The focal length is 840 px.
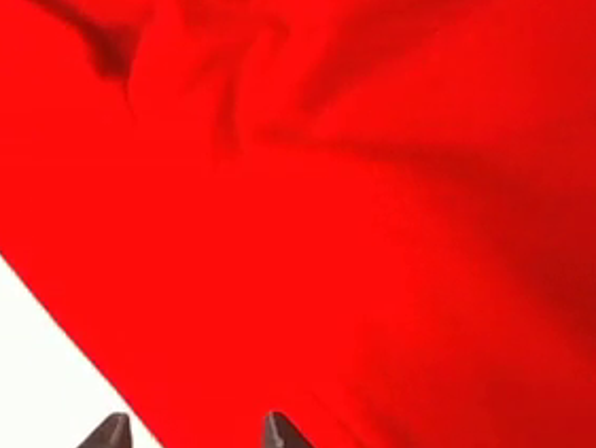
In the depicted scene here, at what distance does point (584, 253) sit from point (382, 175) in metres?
0.057

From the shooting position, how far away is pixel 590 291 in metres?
0.204

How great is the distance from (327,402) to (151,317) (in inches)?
2.90

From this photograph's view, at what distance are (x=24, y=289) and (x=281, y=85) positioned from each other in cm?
15.7

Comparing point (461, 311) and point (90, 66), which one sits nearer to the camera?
point (461, 311)

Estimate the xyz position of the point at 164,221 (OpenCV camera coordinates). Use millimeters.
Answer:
(-45, 0, 275)

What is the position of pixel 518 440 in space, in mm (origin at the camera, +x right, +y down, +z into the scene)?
(53, 53, 205)

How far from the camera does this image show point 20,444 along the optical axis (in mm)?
351

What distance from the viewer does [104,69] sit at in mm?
293

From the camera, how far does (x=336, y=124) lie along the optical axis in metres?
0.242

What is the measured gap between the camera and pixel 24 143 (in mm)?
318

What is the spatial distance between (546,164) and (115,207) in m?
0.147

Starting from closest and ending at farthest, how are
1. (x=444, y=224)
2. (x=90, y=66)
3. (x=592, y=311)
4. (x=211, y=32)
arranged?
(x=592, y=311)
(x=444, y=224)
(x=211, y=32)
(x=90, y=66)

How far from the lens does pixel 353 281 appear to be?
232 millimetres

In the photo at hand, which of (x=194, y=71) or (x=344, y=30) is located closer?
(x=344, y=30)

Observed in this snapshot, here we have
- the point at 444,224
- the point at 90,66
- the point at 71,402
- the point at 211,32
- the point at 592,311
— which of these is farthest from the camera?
the point at 71,402

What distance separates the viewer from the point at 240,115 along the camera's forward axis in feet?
0.852

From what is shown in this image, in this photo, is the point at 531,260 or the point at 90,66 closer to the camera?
the point at 531,260

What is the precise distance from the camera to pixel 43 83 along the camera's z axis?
0.310 m

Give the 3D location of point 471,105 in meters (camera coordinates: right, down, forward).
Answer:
(0.043, -0.029, 0.220)

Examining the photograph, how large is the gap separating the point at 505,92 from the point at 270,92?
0.232ft

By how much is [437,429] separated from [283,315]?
0.056 m

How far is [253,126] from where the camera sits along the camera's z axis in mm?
257
